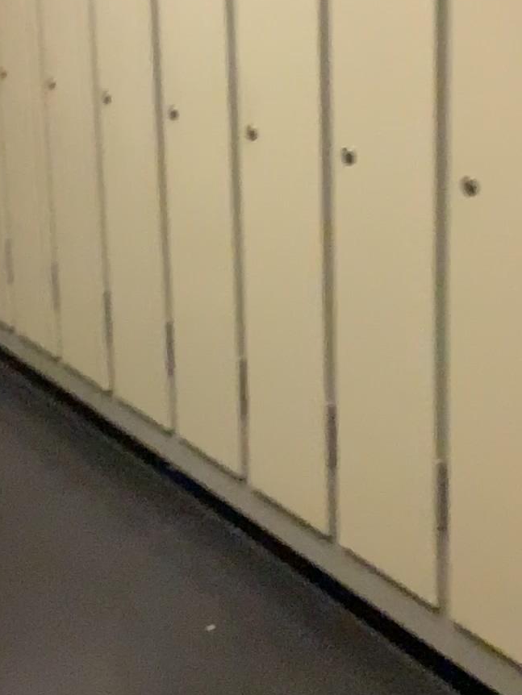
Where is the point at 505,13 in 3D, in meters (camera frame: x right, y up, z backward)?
(0.37, 0.50, -1.89)

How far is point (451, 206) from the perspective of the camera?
209 centimetres

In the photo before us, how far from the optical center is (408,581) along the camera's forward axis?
2419 millimetres

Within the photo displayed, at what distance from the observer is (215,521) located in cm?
307

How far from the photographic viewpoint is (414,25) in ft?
6.81

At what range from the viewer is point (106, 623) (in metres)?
2.66

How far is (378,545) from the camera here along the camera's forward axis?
2.48 metres

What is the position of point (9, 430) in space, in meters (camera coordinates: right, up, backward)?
(-0.69, -0.22, -3.58)

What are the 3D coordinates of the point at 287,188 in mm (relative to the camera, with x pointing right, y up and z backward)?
(52, 307, -2476)

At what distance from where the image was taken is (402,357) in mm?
2291

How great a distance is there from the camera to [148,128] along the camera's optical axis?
115 inches

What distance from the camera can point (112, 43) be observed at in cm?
299
